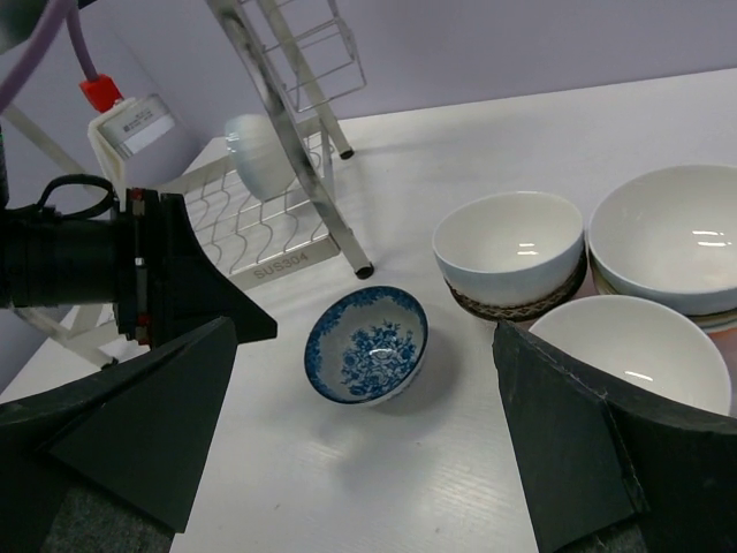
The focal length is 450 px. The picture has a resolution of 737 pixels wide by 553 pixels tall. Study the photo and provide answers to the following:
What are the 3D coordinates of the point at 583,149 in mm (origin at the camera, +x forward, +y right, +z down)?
(530, 242, -148)

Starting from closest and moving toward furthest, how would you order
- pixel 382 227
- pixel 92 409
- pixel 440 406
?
pixel 92 409
pixel 440 406
pixel 382 227

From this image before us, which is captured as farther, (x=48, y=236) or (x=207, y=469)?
(x=207, y=469)

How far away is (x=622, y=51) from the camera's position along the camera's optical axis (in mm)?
554

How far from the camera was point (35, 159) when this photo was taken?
0.74m

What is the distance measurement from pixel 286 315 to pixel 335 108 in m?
0.42

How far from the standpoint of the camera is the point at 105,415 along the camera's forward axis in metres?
0.08

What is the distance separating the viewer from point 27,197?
731mm

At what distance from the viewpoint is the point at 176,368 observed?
4.28 inches

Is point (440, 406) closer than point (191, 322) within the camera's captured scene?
No

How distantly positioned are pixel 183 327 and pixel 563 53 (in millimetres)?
569

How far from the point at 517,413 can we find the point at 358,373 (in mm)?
324

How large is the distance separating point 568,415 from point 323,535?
342mm

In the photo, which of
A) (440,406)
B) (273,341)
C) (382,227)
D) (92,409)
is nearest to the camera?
(92,409)

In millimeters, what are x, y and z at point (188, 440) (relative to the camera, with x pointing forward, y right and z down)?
(115, -48, 42)

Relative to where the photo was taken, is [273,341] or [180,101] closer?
[273,341]

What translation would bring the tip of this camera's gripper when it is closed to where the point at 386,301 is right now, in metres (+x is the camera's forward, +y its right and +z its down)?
(0.289, 0.014, 0.007)

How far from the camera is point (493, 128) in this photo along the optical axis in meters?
0.62

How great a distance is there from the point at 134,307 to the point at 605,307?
30.7 centimetres

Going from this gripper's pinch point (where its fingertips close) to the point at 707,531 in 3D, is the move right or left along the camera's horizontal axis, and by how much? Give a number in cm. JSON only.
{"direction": "right", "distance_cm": 4.7}

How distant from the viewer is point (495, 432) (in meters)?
0.37

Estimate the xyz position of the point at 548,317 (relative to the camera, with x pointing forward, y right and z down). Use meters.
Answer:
(0.313, 0.119, 0.030)

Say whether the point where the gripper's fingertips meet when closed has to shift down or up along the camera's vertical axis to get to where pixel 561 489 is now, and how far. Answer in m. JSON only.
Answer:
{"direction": "down", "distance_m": 0.026}

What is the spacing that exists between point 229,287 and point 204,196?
1.882 ft

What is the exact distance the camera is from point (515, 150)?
0.57m

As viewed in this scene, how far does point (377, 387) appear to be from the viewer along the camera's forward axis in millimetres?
420

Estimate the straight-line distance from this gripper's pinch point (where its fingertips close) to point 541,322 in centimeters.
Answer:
20.3
